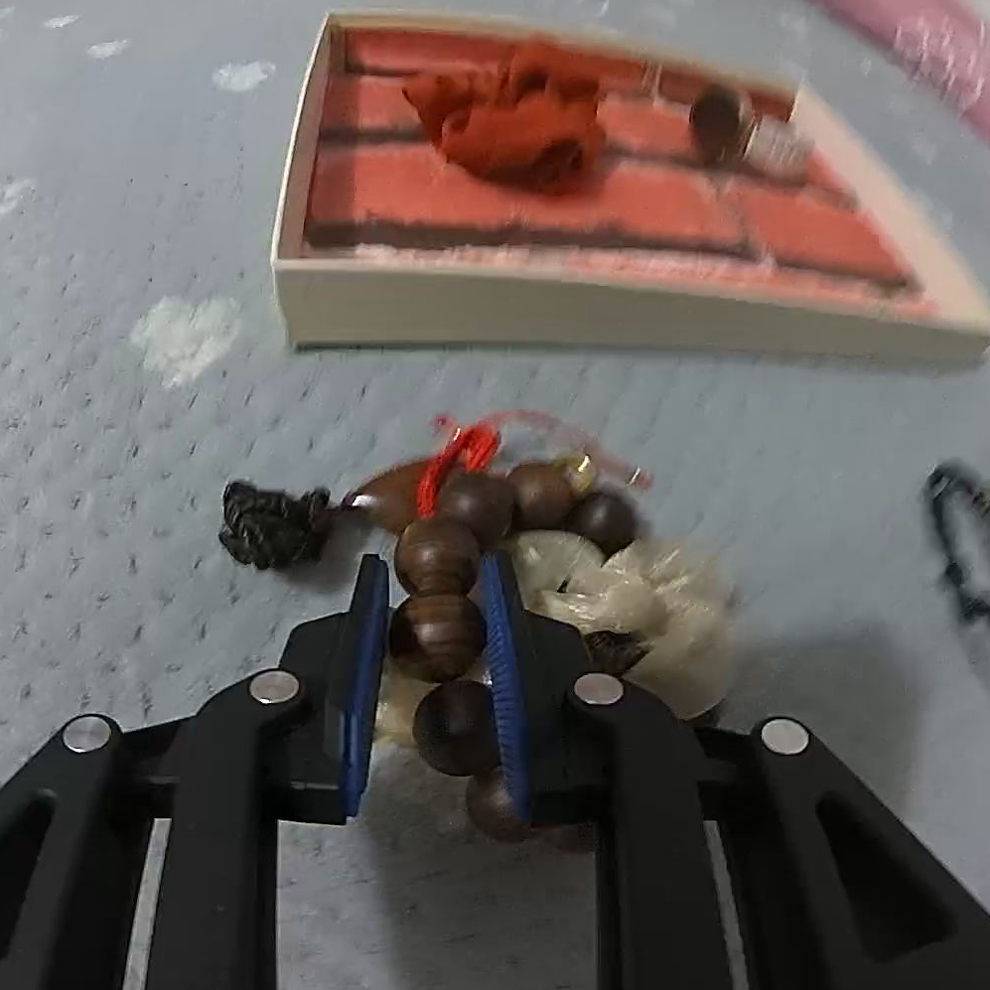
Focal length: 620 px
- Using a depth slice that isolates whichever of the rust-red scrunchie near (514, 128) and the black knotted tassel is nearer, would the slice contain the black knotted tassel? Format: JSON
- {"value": "yes"}
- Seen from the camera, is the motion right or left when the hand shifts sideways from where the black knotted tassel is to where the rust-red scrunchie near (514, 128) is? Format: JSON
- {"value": "right"}
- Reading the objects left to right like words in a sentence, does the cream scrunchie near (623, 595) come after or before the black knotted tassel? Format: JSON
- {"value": "after"}
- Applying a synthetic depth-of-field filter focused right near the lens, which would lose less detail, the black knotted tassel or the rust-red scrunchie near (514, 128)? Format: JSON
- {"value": "the black knotted tassel"}
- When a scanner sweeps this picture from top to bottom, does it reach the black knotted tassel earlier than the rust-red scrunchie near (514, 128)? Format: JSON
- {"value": "no"}
